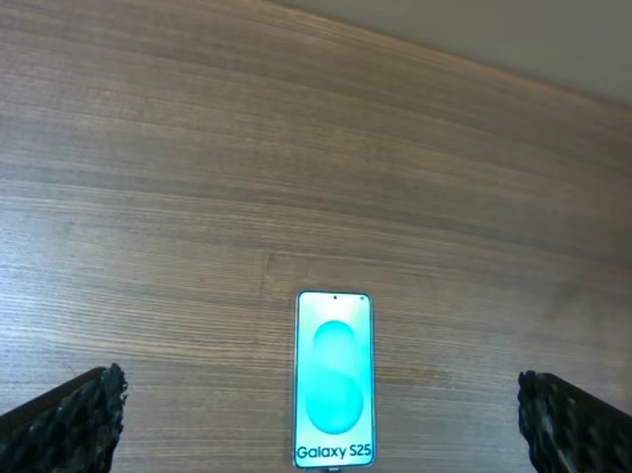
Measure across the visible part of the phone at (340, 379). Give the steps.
True size ~ 6.9 cm
Edge pixels: (294, 379), (373, 379)
Size in pixels = 373 - 294 = 79 px
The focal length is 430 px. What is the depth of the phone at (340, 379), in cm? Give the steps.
Distance from the camera = focal length * true size / size in pixels = 430 * 6.9 / 79 = 37.6 cm
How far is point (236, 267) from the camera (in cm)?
38.1
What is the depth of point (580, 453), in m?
0.08
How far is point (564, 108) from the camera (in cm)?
55.4
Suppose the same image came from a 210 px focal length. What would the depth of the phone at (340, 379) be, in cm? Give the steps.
Distance from the camera = focal length * true size / size in pixels = 210 * 6.9 / 79 = 18.3 cm
